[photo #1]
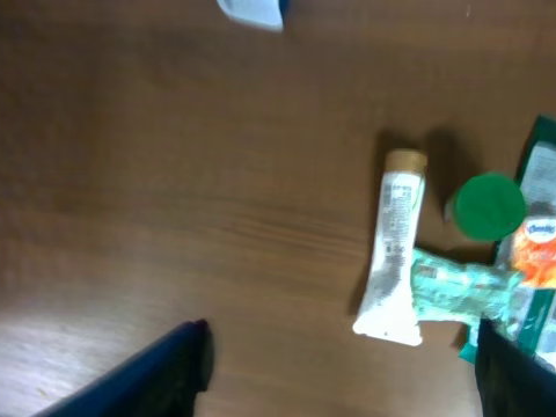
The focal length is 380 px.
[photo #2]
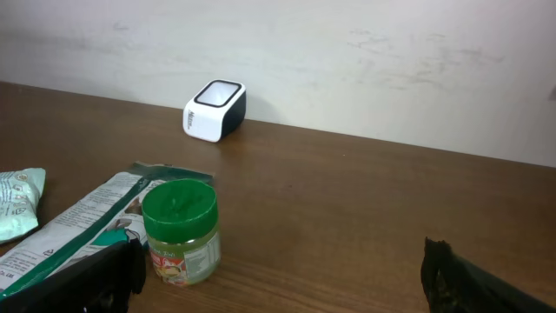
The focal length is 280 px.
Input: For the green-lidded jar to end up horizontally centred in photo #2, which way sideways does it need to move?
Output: right
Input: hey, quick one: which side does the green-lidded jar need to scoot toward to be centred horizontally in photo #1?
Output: left
